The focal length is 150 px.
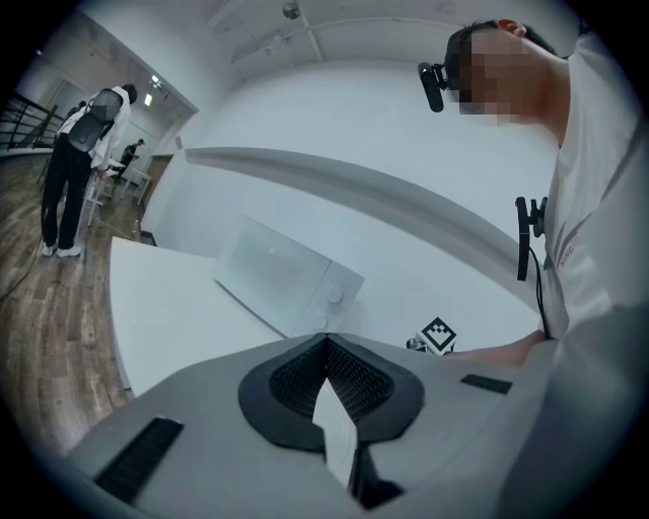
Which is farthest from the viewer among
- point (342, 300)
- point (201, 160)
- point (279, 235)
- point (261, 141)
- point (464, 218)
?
point (201, 160)

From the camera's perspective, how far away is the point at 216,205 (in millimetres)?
1180

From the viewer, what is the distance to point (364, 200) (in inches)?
31.55

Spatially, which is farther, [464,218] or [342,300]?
[464,218]

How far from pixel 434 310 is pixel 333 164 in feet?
3.000

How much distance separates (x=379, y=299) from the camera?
2.343 ft

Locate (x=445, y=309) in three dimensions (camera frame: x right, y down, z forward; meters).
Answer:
(0.590, 0.248, 0.614)

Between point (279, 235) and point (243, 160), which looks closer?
point (279, 235)

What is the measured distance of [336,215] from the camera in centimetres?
83.7

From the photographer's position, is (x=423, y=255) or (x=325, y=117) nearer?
(x=423, y=255)

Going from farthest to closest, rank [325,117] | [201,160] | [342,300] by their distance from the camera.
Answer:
[201,160] → [325,117] → [342,300]

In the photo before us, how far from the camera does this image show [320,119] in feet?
2.592

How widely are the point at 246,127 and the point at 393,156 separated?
130.3cm

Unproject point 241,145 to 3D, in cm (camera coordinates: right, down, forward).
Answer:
(-66.6, -91.4, 97.3)

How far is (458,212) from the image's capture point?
21.63 inches

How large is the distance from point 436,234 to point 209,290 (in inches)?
39.13

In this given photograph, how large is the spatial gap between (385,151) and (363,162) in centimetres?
13.2

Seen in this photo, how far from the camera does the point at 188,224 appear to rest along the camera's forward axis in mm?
1304

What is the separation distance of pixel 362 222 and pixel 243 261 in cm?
60.4

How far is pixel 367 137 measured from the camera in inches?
26.49

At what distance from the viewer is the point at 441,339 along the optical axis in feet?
0.733

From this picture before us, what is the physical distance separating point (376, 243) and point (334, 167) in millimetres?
483

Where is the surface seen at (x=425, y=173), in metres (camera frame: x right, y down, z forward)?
(0.453, -0.386, 0.566)
